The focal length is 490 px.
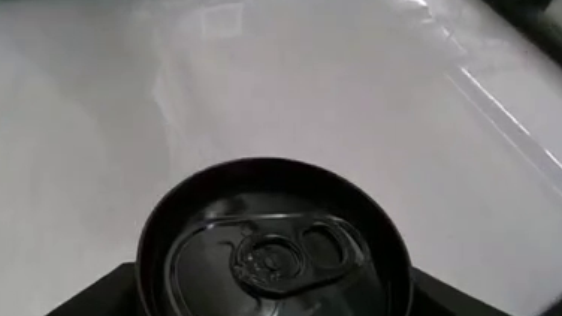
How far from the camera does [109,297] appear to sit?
8.1 cm

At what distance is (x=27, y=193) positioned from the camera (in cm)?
30.9

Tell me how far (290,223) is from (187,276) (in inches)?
0.96

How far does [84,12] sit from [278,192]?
43.1 cm

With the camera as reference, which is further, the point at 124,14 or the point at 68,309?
the point at 124,14

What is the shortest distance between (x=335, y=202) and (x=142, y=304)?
0.047m

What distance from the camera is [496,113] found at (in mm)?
435

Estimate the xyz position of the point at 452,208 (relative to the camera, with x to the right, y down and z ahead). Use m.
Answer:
(0.117, 0.036, 0.352)

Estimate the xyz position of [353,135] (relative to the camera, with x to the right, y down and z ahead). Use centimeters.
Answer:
(5.5, -1.7, 39.3)

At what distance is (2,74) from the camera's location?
1.275 ft

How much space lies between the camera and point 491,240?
33.7 centimetres

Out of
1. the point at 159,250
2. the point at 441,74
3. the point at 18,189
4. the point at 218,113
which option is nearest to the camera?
the point at 159,250

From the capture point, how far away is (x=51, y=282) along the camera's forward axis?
0.879ft

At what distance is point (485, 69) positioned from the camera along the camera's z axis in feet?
1.567

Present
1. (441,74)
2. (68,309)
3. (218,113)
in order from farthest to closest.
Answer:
(441,74) > (218,113) > (68,309)

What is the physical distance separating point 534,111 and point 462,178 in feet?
0.391

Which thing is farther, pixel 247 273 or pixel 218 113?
pixel 218 113

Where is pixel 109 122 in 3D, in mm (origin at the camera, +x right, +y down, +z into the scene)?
(-133, -28, 367)

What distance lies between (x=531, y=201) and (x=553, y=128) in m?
0.095

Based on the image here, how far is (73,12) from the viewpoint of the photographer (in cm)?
46.4

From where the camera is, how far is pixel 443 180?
37.1cm

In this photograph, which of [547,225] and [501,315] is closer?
[501,315]

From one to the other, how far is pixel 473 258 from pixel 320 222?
25.4cm
